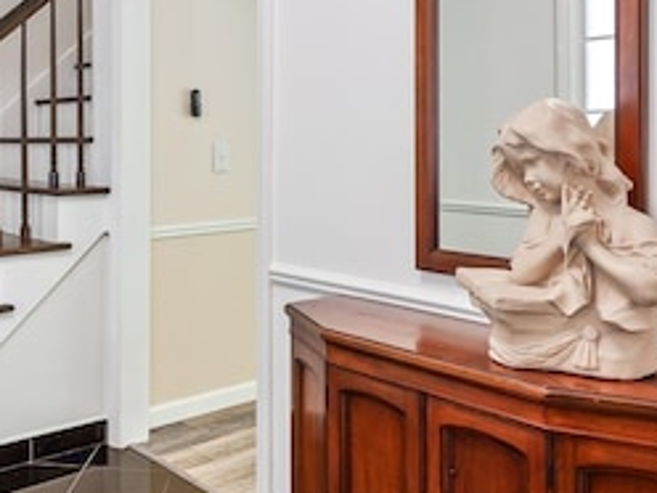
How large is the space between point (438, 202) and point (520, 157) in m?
0.45

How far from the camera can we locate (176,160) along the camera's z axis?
3210 millimetres

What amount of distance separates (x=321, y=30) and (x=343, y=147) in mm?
322

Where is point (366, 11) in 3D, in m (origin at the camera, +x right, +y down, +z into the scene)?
(0.09, -0.59, 2.03)

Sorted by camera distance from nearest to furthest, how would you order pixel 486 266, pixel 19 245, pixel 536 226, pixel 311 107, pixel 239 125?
pixel 536 226 → pixel 486 266 → pixel 311 107 → pixel 19 245 → pixel 239 125

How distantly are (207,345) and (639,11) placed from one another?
2.34 m

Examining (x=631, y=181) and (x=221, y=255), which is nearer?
(x=631, y=181)

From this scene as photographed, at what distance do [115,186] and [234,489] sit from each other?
1.12m

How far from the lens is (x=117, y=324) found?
3042 mm

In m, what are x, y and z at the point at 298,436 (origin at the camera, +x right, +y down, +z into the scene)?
(-0.09, 0.44, 2.03)

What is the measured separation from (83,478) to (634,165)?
2.09 metres

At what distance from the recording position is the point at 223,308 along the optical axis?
352 centimetres

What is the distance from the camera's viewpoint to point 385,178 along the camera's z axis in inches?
80.8

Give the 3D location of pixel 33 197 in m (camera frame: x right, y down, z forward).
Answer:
(-1.16, -0.18, 3.05)

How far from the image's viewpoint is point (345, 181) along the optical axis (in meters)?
2.15

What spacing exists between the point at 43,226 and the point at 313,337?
156cm

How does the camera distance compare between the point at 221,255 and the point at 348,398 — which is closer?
the point at 348,398

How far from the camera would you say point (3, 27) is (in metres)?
2.81

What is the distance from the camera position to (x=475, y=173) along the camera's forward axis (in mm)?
1894

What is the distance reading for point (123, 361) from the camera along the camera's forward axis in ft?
10.1

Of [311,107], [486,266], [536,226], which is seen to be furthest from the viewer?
[311,107]

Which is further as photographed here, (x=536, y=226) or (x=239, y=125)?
(x=239, y=125)

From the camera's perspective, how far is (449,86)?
189cm
